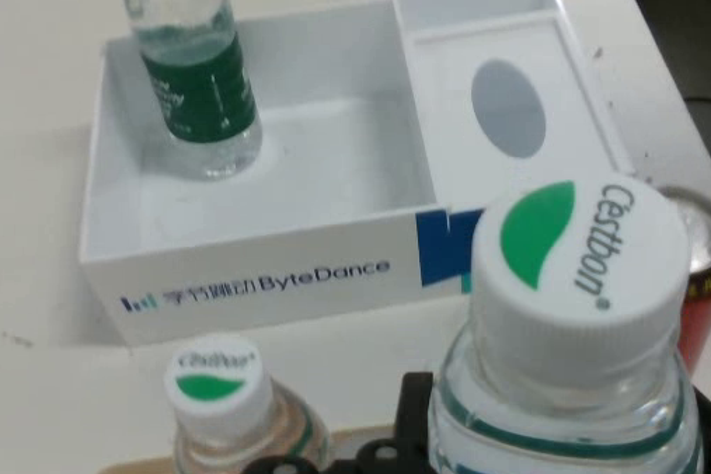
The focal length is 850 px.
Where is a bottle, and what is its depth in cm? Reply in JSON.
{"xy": [180, 16], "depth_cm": 48.2}
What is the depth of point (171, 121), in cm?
54.2
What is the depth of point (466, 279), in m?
0.500
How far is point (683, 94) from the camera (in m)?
1.408
